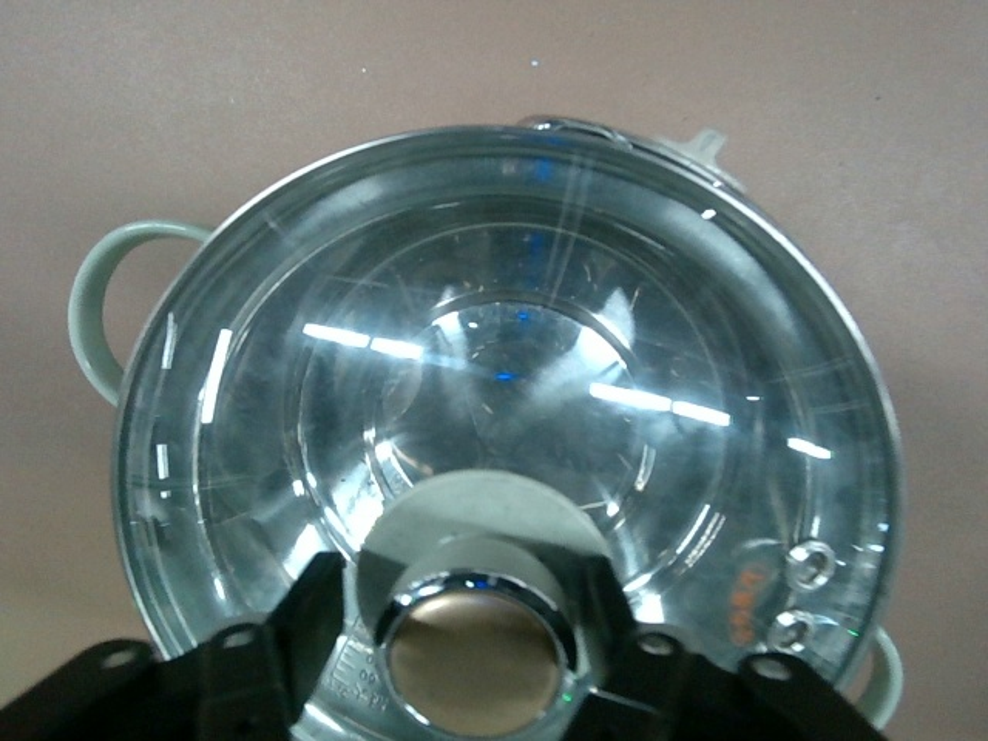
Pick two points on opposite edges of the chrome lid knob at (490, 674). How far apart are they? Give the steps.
Actual span ≈ 3.8 cm
Edges: (410, 610), (540, 714)
Span in the image = √((540 − 410)² + (714 − 610)²) = 166 px
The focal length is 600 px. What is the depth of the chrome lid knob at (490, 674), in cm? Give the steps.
Distance from the camera = focal length × actual span ÷ span in the image = 600 × 3.8 ÷ 166 = 13.7 cm
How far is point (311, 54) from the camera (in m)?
0.28
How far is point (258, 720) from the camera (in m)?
0.08
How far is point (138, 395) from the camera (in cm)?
18.0
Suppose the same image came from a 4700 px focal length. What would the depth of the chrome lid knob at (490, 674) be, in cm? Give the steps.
Distance from the camera = focal length × actual span ÷ span in the image = 4700 × 3.8 ÷ 166 = 107.6 cm
